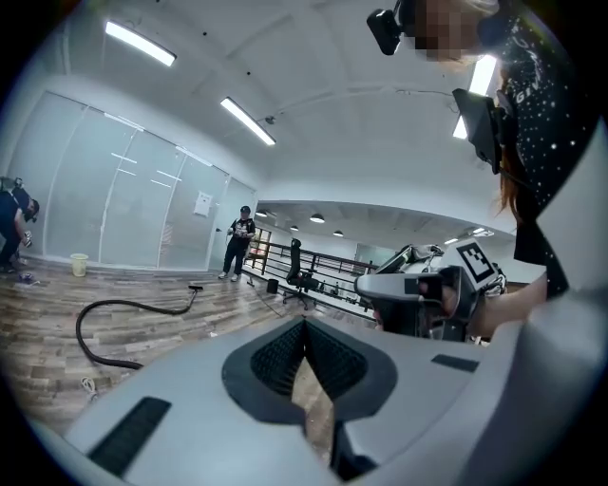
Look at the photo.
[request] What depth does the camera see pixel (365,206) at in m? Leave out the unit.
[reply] 2.81
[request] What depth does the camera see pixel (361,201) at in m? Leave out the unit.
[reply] 2.75
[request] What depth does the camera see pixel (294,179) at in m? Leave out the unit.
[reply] 3.62
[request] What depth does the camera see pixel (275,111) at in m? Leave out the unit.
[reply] 2.43
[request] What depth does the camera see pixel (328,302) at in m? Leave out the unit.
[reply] 2.80
